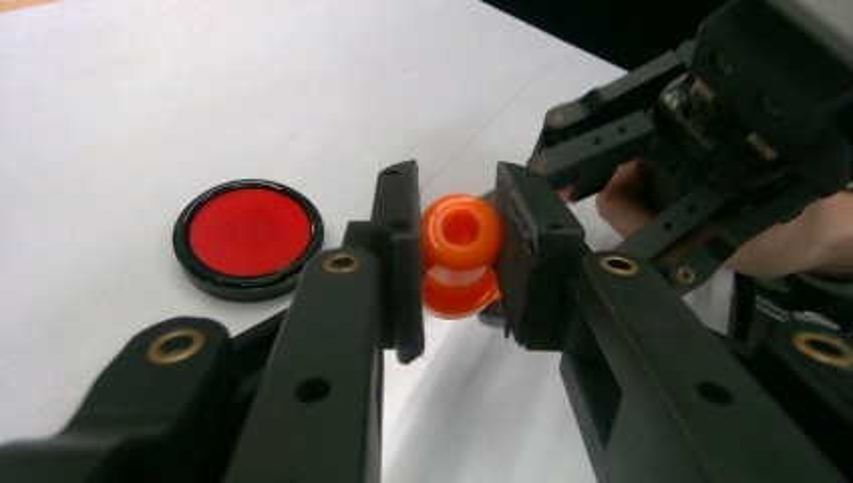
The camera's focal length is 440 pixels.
the round black-rimmed red disc at (x=246, y=236)_width - 7cm
foreground pick, the small orange bottle at (x=459, y=222) vs the round black-rimmed red disc at (x=246, y=236) - The small orange bottle
